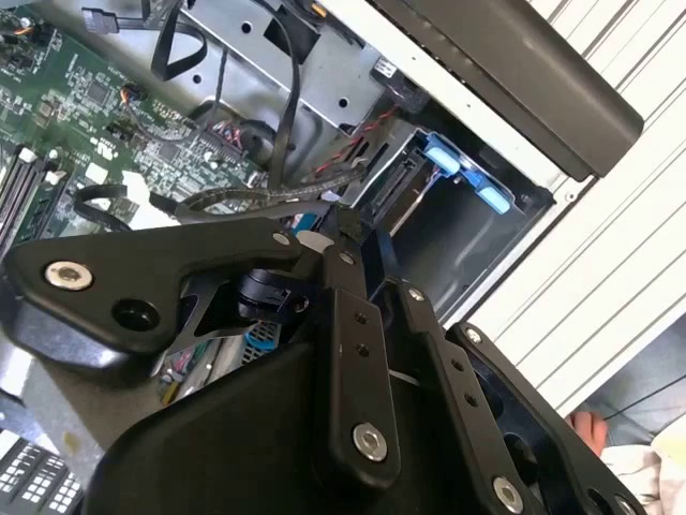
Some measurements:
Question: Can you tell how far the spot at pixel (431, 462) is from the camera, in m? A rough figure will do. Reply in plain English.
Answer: The distance from the camera to the spot at pixel (431, 462) is 0.07 meters.

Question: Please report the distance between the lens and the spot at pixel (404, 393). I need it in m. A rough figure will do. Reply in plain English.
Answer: The spot at pixel (404, 393) lies at roughly 0.09 meters from the camera.

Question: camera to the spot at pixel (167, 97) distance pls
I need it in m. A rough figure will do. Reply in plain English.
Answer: From the viewpoint of this photo, the spot at pixel (167, 97) is 0.30 meters away.

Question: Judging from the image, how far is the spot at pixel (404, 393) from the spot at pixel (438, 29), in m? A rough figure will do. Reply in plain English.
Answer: Measured point to point, the spot at pixel (404, 393) and the spot at pixel (438, 29) are 0.13 meters apart.

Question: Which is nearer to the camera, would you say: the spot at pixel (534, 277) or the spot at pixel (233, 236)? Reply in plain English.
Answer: Weighing the spot at pixel (534, 277) against the spot at pixel (233, 236) for camera distance, the nearer is the spot at pixel (233, 236).

